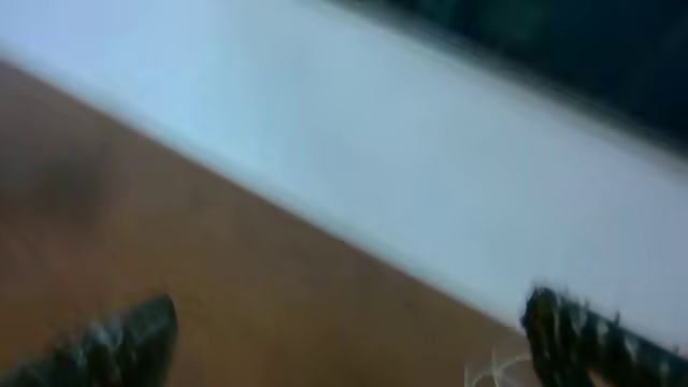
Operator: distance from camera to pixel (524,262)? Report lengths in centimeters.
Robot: 62.6 cm from the camera.
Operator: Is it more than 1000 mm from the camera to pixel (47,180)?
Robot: No
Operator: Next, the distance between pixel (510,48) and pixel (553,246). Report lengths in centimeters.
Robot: approx 33.8 cm
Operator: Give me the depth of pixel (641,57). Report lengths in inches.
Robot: I'd estimate 19.6 in.
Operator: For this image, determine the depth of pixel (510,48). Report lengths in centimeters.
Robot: About 53.4 cm.
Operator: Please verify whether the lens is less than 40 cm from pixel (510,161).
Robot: No
